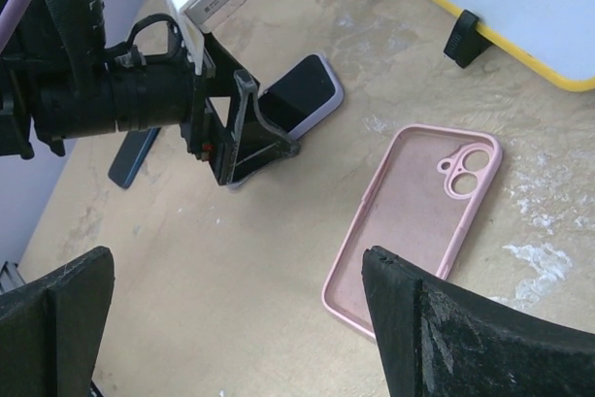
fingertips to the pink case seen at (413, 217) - 18.8 cm
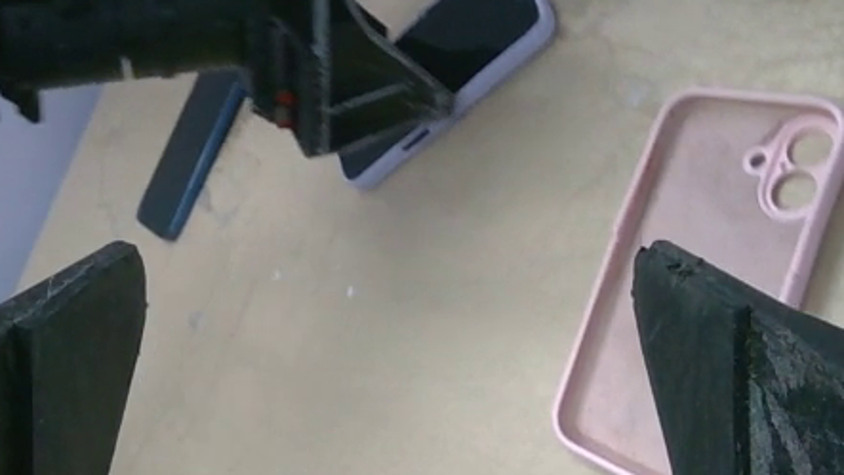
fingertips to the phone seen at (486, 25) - 30.5 cm
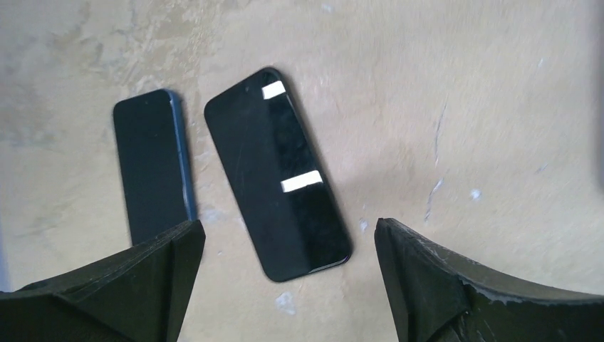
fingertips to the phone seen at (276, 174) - 7.6 cm
